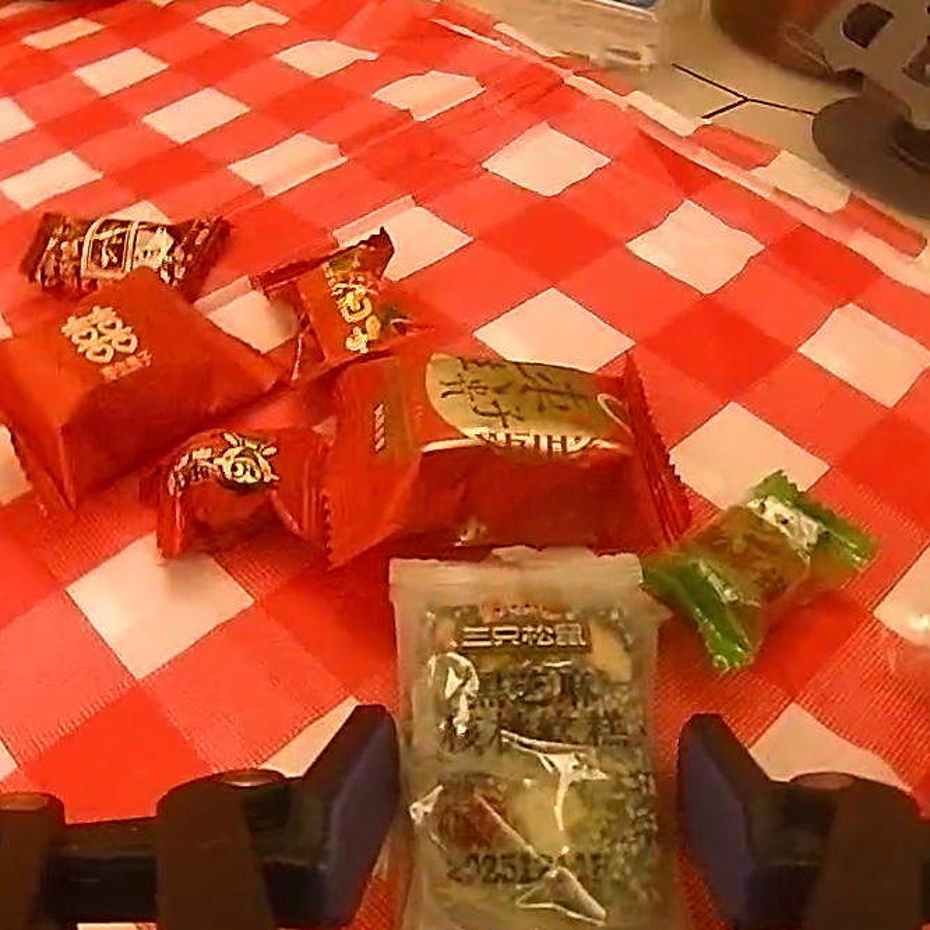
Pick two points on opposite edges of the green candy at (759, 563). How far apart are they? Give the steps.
Actual span ≈ 2.3 cm
Edges: (717, 512), (793, 605)
Apparent span = √((793 − 717)² + (605 − 512)²) = 120 px
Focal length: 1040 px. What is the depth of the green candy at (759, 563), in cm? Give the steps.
Depth = focal length × actual span ÷ apparent span = 1040 × 2.3 ÷ 120 = 19.9 cm
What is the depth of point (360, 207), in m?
0.279
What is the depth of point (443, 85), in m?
0.320
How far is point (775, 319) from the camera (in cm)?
25.9
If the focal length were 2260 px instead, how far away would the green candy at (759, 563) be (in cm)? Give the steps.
Depth = focal length × actual span ÷ apparent span = 2260 × 2.3 ÷ 120 = 43.3 cm
